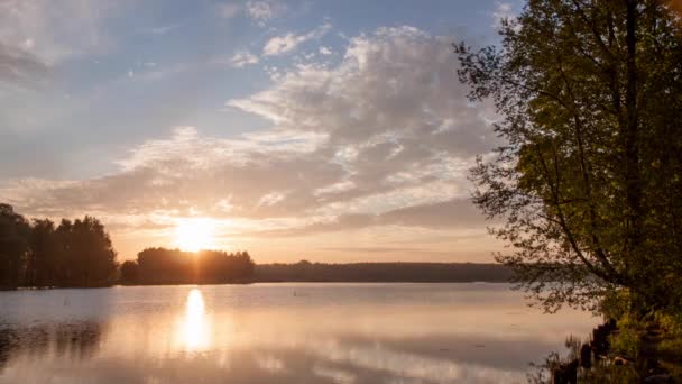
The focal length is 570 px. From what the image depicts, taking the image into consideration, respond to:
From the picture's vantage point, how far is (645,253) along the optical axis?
18.8 meters

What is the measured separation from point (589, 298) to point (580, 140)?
5.91 m

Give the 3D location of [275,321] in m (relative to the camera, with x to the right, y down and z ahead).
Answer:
(-9.13, 18.02, 78.75)

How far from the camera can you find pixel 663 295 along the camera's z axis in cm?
2000

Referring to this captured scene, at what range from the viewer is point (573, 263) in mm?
21422

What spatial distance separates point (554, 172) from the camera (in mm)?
22547

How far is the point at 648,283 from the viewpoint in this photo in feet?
66.9

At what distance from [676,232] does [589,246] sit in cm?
305

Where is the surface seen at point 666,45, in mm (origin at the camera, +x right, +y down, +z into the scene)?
(12644, -5680, 21969)

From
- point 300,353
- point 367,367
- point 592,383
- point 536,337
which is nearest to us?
point 592,383

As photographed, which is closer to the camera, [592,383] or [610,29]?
[610,29]

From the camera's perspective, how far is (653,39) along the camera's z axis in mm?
22031

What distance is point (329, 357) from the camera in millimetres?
44531

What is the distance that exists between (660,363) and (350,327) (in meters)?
44.0

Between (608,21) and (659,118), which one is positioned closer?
(659,118)

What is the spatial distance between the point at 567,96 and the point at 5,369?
38.2m

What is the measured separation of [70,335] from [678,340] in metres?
55.6

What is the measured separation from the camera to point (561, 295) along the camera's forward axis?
21.4m

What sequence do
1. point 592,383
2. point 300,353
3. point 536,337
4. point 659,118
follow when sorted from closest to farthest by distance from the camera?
point 659,118, point 592,383, point 300,353, point 536,337

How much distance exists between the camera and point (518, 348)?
48.8m

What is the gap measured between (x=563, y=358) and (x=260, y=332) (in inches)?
1321

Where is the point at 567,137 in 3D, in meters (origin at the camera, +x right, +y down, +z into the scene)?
(8.81, -2.12, 22.06)

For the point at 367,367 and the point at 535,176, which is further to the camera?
the point at 367,367
